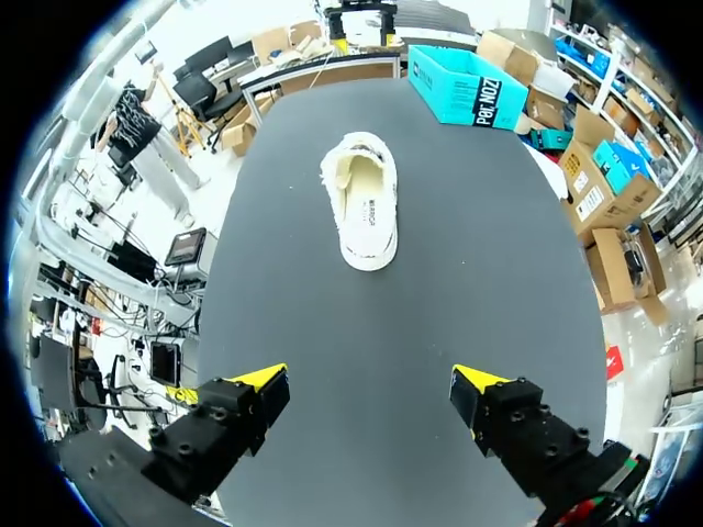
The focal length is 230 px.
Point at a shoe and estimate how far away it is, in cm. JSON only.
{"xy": [365, 200], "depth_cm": 33.6}
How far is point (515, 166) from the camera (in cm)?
37.9
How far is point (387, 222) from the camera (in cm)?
30.2
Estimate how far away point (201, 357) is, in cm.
28.7
